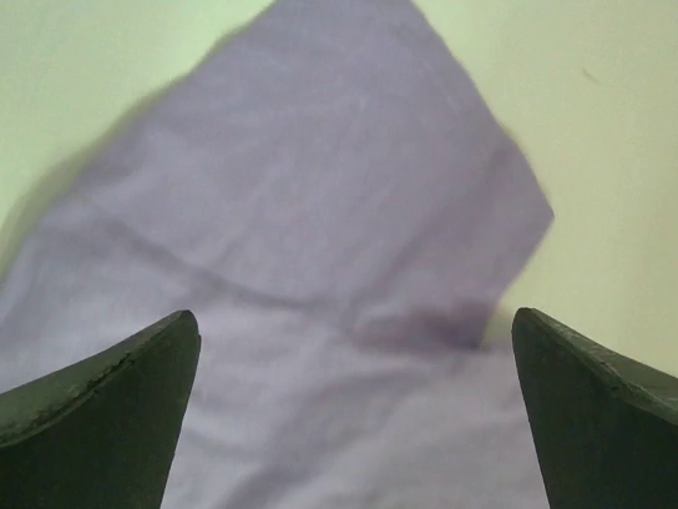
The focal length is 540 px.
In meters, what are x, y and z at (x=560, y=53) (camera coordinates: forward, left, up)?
(0.300, -0.127, 0.115)

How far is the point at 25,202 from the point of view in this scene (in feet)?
0.762

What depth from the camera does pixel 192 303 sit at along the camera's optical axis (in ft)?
0.833

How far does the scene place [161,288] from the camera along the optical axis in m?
0.250

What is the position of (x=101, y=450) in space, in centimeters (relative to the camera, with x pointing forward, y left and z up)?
(9.5, 4.1, -3.4)

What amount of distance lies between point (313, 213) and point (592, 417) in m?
0.187

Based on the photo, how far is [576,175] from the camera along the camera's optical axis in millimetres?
308

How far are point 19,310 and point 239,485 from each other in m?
0.130

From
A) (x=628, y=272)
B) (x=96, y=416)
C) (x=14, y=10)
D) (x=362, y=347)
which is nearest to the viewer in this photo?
(x=96, y=416)

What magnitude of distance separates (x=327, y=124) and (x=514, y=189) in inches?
4.42

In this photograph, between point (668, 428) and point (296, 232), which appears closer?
point (668, 428)

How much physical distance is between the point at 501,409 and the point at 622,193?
0.150 m

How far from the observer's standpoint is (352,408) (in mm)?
280

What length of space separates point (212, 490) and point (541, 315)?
0.200 metres

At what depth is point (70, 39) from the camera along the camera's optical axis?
9.15 inches

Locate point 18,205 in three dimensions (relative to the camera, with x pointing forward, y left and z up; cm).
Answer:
(23.2, 13.6, 2.1)

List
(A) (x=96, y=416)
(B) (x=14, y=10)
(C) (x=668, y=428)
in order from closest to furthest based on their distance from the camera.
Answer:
(C) (x=668, y=428), (A) (x=96, y=416), (B) (x=14, y=10)

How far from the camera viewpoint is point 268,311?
0.866 ft

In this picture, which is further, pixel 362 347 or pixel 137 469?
pixel 362 347

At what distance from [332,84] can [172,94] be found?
7.5 cm

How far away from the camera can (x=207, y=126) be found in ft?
0.820

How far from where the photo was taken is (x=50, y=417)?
80mm
